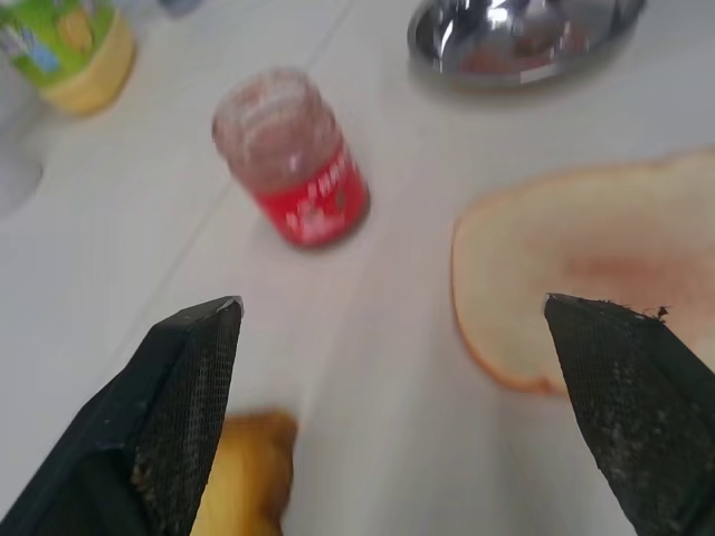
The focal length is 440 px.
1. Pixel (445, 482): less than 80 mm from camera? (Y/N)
N
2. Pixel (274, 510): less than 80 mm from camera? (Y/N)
N
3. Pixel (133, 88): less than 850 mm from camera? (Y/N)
Y
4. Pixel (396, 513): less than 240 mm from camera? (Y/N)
Y
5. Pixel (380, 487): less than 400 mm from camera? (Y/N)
Y
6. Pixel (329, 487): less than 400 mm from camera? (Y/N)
Y
